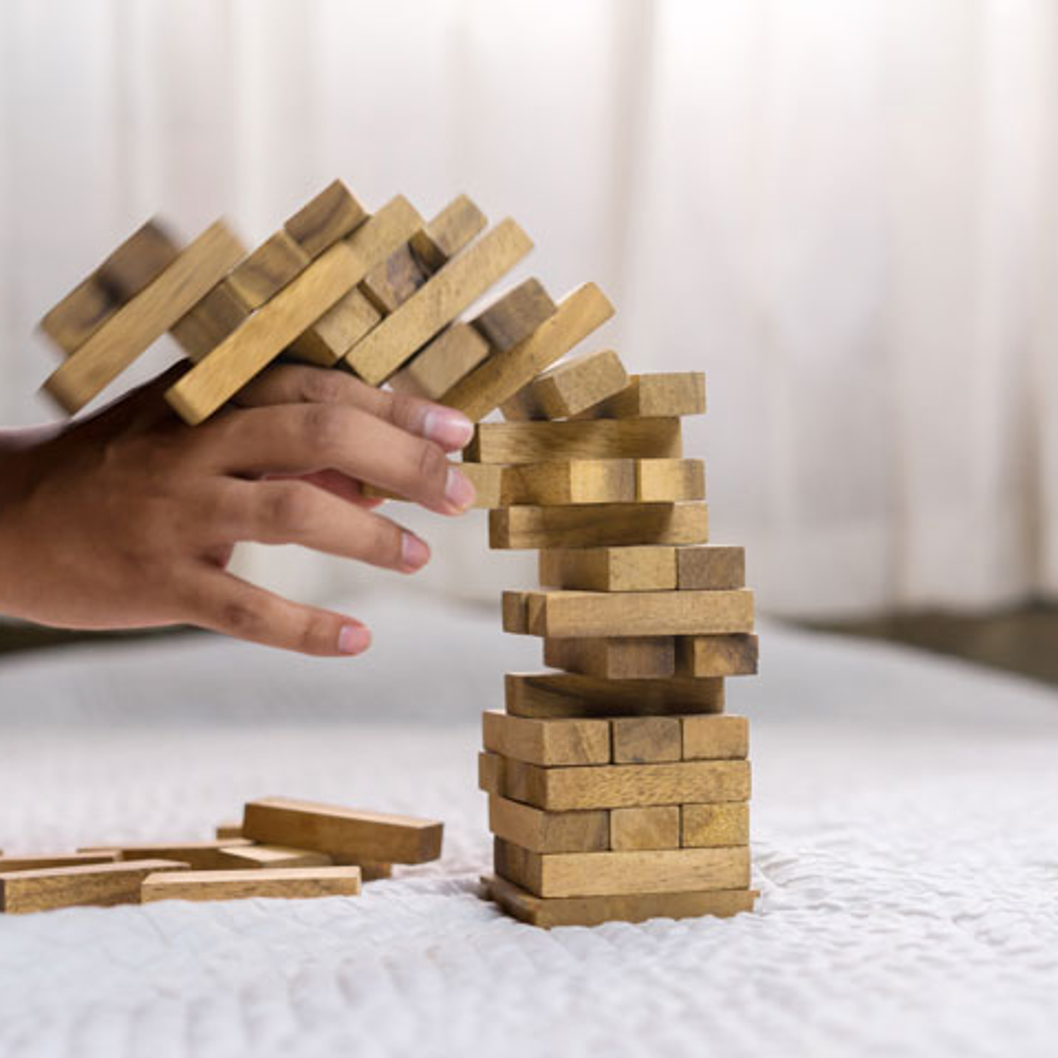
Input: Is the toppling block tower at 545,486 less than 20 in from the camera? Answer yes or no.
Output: No.
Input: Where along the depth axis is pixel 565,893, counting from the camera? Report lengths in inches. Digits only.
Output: 29.8
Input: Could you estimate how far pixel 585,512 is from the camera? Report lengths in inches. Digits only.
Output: 31.2
